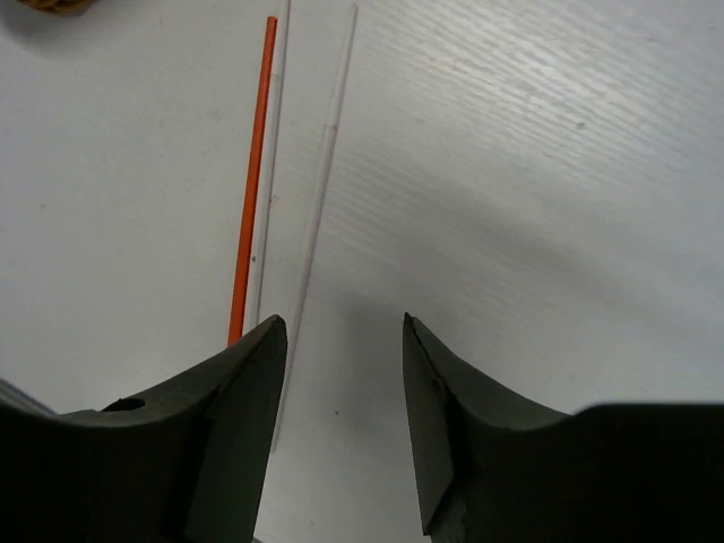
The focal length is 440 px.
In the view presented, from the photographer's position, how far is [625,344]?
0.641ft

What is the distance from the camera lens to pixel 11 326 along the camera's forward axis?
28.1 centimetres

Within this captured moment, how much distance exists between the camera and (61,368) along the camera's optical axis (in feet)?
0.919

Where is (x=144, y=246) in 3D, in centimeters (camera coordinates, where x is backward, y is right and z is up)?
(-24.1, -11.9, 1.8)

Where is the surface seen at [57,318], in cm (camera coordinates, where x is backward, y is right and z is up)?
(-27.0, -18.8, -2.5)

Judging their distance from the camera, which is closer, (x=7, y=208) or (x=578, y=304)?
(x=578, y=304)

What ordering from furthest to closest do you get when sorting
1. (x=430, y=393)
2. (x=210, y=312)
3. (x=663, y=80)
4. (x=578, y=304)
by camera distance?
(x=210, y=312) > (x=578, y=304) > (x=663, y=80) > (x=430, y=393)

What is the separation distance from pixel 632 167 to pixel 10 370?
14.86 inches

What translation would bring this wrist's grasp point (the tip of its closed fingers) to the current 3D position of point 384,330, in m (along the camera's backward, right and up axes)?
(-0.072, 0.017, -0.010)

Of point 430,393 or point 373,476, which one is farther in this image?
point 373,476

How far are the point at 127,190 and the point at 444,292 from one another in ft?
0.571

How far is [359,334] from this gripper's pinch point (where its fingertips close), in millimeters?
76

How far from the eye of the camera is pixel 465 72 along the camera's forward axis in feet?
0.597

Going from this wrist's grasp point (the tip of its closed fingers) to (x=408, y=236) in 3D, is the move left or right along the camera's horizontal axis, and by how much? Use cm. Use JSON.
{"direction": "right", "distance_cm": 2.8}

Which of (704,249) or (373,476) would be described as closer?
(704,249)

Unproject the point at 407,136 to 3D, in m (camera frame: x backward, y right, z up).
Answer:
(-0.194, 0.020, 0.062)

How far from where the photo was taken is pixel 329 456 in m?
0.249

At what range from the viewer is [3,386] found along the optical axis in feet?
0.978

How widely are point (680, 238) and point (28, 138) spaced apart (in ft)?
1.065

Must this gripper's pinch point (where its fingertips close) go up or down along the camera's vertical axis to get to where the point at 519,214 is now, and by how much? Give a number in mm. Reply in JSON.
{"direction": "up", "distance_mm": 44}

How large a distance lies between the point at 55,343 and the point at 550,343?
289mm

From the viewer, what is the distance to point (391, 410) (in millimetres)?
232

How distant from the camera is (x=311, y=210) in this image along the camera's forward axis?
0.213 m

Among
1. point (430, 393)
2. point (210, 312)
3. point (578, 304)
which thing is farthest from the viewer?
point (210, 312)

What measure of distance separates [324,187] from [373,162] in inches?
1.04

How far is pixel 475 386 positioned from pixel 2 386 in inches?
13.56

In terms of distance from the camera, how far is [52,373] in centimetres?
28.3
